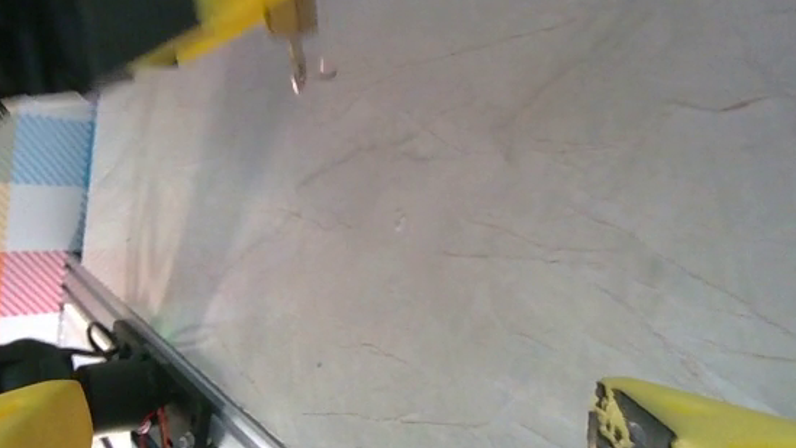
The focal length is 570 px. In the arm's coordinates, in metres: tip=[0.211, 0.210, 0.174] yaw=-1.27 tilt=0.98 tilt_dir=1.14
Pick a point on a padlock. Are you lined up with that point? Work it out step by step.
Padlock: at (293, 7)
Going straight down, the gripper lands at: (681, 330)
Offset right in the picture ≈ -0.058 m
Offset up in the picture ≈ 0.101 m
Picture right, in the arm's axes = (cos(yaw), sin(yaw)) = (cos(-1.27), sin(-1.27)) = (0.296, -0.955)
Picture up, in the arm's axes = (-sin(yaw), cos(yaw)) = (0.955, 0.296)
Move = offset right * picture right + offset up * picture up = -0.058 * (0.296, -0.955) + 0.101 * (0.955, 0.296) = (0.079, 0.085) m
Goal = tip + move = (0.211, 0.210) + (0.079, 0.085) = (0.290, 0.295) m
Distance to move = sqrt(0.079^2 + 0.085^2) = 0.116 m
Lined up (within 0.02 m)? 0.116 >= 0.02, so no
